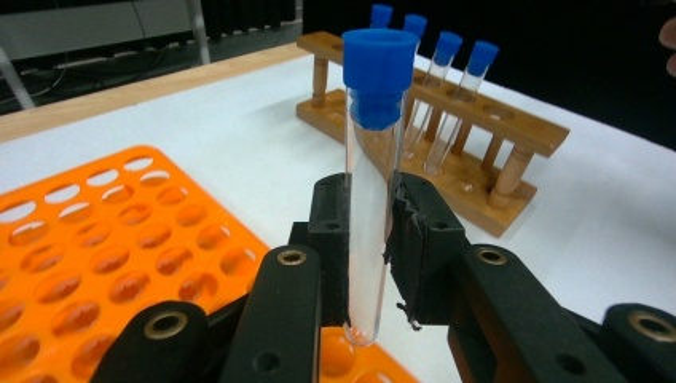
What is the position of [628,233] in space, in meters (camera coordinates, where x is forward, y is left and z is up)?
(0.285, -0.242, -0.034)

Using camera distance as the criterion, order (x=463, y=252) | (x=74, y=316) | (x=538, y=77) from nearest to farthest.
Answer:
(x=463, y=252) → (x=74, y=316) → (x=538, y=77)

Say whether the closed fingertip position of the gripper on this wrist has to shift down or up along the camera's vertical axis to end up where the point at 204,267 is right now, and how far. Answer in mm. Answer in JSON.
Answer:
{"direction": "down", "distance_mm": 30}

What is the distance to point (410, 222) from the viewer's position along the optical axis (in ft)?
0.268

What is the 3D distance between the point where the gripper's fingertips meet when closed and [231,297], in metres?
0.087

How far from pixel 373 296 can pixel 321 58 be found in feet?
0.944

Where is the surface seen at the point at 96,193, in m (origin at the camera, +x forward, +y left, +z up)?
(0.205, 0.144, -0.001)

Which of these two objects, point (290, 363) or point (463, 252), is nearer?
point (290, 363)

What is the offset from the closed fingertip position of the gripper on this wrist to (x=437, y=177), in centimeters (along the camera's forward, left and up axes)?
(18.4, -7.6, 2.0)

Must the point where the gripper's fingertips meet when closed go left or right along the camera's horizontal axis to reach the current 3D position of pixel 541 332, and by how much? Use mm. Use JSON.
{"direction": "right", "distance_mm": 21}

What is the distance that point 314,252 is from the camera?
7.2cm

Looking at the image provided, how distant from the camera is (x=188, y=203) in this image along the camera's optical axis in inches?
8.04

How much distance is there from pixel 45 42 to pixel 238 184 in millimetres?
1566

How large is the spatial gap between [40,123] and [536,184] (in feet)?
1.693

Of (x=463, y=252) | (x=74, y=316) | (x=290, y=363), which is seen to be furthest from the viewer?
(x=74, y=316)

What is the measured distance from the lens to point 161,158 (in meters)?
0.234

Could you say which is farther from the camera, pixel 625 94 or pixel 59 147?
pixel 625 94

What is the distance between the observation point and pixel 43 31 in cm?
129.8

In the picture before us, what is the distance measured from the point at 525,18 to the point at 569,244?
0.801m

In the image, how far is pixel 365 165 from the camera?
7.4 cm

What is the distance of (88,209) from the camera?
0.198 meters

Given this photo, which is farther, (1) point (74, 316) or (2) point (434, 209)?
(1) point (74, 316)

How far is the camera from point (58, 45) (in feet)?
4.431

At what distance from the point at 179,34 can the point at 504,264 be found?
240.8 cm

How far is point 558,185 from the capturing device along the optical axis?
327 millimetres

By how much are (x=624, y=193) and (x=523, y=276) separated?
0.351 m

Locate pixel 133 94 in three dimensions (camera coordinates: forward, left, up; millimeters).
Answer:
(433, 258, 123)
